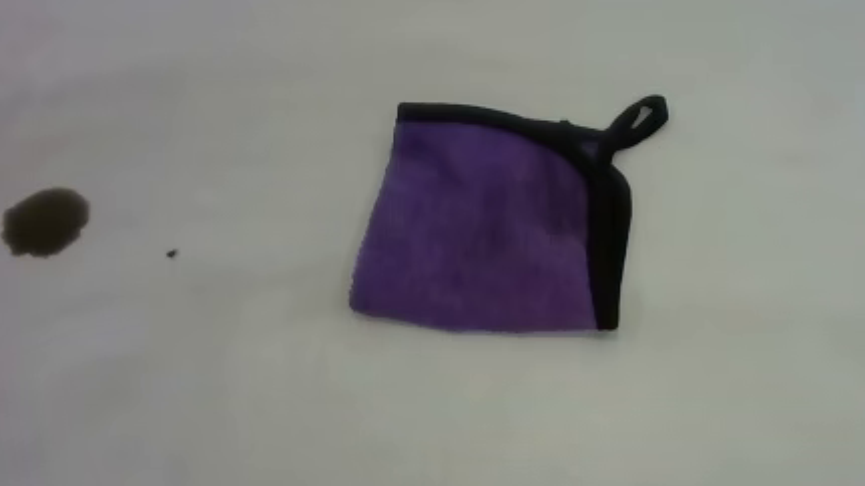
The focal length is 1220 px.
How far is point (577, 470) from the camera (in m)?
0.505
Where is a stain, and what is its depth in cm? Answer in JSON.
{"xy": [47, 219], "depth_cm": 56.9}
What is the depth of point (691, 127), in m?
0.601
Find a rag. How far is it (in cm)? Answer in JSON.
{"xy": [488, 223], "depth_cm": 55.5}
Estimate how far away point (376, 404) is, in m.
0.520
